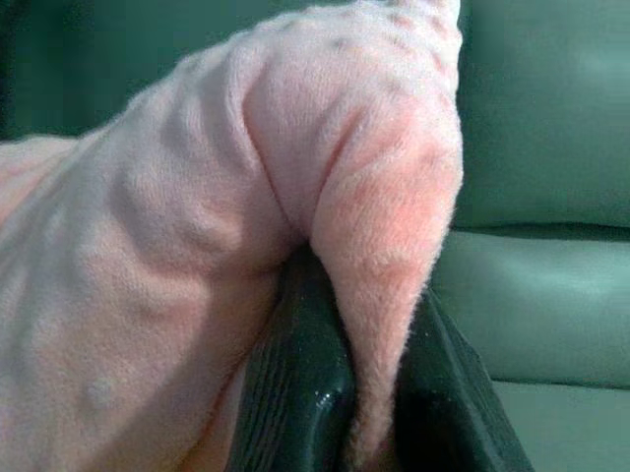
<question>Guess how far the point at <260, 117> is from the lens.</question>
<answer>0.085 m.</answer>
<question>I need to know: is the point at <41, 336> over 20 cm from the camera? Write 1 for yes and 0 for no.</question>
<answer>0</answer>
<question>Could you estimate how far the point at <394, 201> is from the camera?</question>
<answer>0.065 m.</answer>
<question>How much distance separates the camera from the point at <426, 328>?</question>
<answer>0.061 m.</answer>
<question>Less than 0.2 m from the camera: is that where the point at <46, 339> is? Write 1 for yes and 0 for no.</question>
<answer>1</answer>
